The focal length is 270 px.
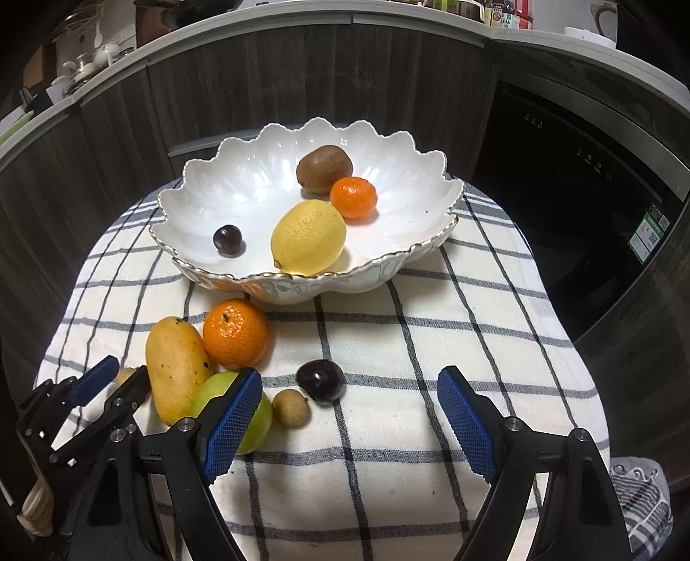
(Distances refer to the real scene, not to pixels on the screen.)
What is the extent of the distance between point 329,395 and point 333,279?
2.68 inches

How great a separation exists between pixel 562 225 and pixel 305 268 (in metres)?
0.512

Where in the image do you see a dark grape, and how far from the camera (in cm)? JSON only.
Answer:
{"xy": [229, 241], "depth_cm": 21.4}

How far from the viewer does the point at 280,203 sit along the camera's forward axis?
0.923 ft

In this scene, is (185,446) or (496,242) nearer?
(185,446)

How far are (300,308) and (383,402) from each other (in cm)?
9.6

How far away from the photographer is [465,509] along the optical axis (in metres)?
0.114

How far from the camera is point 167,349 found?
0.464 ft

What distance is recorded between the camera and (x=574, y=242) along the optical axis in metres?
0.361

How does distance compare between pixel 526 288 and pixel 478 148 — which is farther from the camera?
pixel 478 148

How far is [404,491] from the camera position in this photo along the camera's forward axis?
125mm

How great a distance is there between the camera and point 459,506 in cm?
11.6

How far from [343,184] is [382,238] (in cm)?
6.4

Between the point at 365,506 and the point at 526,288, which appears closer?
the point at 365,506

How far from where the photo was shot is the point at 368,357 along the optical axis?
18.3 centimetres

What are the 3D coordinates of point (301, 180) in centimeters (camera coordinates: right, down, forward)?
(-5.1, -12.7, 26.6)

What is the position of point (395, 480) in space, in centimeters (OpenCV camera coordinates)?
(2.8, 11.0, 13.0)

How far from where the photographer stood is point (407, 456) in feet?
0.460
